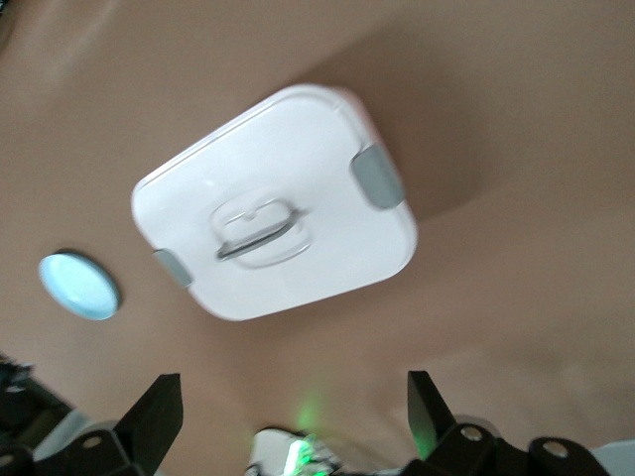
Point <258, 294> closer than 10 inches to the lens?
no
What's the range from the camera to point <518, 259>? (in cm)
Roughly 55.8 centimetres from the viewpoint.
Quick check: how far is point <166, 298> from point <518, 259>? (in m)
Approximately 0.681 metres.
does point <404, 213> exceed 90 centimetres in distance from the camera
no
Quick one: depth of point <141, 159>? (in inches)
Its depth is about 25.1 inches.
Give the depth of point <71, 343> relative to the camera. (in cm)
I'd estimate 104.0 centimetres.
